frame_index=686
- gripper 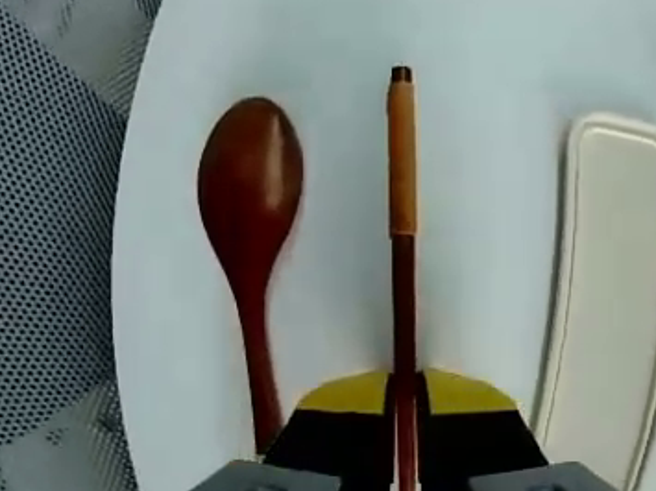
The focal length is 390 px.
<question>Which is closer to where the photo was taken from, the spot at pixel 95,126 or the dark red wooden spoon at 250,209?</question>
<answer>dark red wooden spoon at 250,209</answer>
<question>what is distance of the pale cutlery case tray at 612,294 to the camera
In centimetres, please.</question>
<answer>11.2</answer>
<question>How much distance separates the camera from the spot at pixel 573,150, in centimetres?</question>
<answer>11.9</answer>
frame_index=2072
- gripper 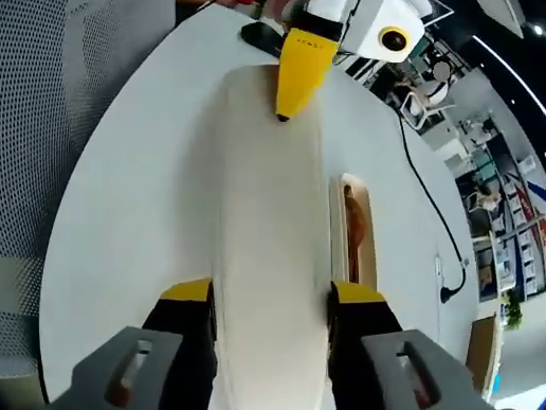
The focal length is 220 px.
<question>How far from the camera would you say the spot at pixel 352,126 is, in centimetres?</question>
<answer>36.7</answer>
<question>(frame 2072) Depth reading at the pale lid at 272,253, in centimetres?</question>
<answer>9.7</answer>
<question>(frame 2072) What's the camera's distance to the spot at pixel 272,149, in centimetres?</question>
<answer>10.4</answer>
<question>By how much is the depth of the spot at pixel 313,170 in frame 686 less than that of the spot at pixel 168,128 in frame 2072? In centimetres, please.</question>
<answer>4.4</answer>
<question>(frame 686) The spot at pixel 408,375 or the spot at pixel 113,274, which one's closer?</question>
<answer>spot at pixel 408,375</answer>
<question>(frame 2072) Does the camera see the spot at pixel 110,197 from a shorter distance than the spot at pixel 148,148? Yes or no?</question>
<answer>yes</answer>
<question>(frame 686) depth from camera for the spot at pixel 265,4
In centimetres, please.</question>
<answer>15.0</answer>
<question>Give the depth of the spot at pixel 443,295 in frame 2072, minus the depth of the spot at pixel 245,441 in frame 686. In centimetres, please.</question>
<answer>20.6</answer>
